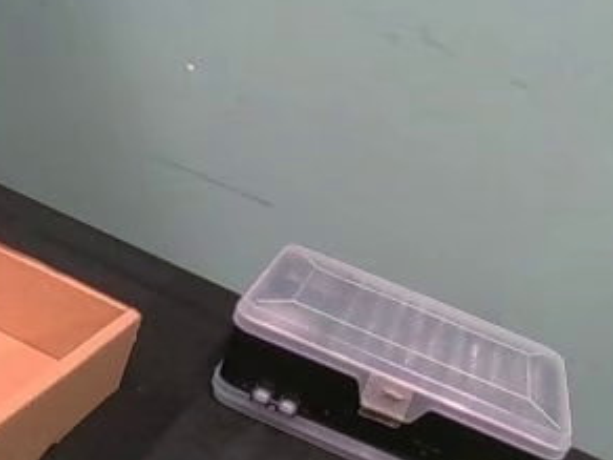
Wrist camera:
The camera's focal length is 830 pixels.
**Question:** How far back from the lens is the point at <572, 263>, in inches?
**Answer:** 26.3 inches, roughly.

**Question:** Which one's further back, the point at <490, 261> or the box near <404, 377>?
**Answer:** The point at <490, 261> is the more distant one.

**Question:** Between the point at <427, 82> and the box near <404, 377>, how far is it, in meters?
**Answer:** 0.366 meters

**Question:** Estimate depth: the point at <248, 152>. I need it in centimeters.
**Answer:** Approximately 72.8 centimeters.

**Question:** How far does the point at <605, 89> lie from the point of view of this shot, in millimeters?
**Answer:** 626 millimeters, roughly.

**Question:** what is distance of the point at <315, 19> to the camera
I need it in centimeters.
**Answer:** Roughly 67.9 centimeters from the viewpoint.

